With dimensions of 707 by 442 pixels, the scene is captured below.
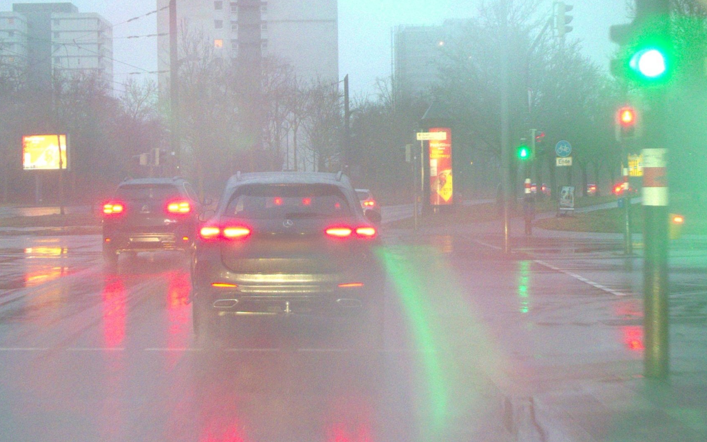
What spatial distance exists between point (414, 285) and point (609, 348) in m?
2.39

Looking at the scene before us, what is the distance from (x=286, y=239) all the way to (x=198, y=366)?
1.37 m

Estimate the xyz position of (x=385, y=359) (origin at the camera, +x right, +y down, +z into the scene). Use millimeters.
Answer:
(286, 1229, 12653)

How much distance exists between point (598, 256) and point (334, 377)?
2912mm

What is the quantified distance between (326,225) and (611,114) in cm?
305

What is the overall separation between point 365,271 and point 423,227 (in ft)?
2.16

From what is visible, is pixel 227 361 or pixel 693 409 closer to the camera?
pixel 693 409

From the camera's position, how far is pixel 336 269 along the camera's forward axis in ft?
41.9

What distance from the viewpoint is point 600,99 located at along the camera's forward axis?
10865mm

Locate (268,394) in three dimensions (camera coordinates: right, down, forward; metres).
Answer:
(-0.76, 1.54, 12.66)

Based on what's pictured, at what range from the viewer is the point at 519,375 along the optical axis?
38.9 feet

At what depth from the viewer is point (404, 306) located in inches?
501

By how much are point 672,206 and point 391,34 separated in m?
38.1

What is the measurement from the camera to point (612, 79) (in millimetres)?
10775

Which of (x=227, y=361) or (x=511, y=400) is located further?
(x=227, y=361)

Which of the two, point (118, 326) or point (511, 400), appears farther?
point (118, 326)

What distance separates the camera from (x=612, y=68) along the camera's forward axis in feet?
35.4

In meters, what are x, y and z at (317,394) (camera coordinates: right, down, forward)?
(-0.32, 1.53, 12.61)

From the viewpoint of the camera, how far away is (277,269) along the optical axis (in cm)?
1268

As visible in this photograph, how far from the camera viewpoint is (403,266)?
12.7 metres

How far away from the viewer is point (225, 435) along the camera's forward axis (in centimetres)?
1260
